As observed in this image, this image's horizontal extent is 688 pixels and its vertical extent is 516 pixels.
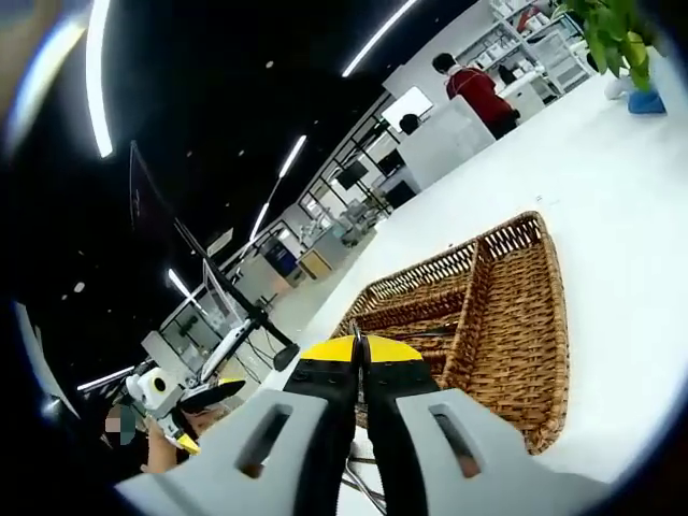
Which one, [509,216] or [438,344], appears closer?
[438,344]

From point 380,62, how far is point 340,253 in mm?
4120

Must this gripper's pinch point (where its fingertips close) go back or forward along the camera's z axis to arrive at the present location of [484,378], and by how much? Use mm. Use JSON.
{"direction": "forward", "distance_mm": 30}

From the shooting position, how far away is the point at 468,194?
0.583 meters

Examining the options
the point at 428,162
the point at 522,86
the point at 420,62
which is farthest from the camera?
the point at 420,62

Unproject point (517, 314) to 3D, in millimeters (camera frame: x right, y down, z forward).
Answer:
(167, 75, 184)

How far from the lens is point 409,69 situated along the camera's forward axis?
3.732 meters

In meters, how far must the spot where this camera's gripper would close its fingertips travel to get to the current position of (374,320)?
0.252

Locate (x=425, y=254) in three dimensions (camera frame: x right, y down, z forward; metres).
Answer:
(0.157, 0.029, 0.503)

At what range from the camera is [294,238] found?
5.490 metres

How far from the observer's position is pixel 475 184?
1.926 feet

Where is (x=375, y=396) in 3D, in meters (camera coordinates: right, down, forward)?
(0.007, 0.052, 0.064)

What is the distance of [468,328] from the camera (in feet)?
0.636

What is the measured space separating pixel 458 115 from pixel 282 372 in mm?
1149

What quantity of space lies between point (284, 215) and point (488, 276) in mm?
5610

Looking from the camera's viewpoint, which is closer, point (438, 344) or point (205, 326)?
point (438, 344)

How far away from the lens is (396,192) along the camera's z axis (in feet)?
13.330

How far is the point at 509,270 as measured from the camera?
9.53 inches

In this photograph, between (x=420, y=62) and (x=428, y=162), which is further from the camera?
(x=420, y=62)

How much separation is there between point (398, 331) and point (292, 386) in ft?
0.949

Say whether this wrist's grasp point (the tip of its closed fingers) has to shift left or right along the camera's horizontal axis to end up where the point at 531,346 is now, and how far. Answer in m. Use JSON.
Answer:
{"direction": "right", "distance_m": 0.145}

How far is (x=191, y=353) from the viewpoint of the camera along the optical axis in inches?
158.59

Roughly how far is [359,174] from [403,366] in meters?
4.146

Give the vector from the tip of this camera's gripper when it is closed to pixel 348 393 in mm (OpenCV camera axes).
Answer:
(-14, -3, -62)

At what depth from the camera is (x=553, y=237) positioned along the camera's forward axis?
22.1cm

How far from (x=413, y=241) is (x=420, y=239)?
0.037 m

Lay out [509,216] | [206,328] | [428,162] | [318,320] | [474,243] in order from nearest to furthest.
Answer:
1. [474,243]
2. [509,216]
3. [318,320]
4. [428,162]
5. [206,328]
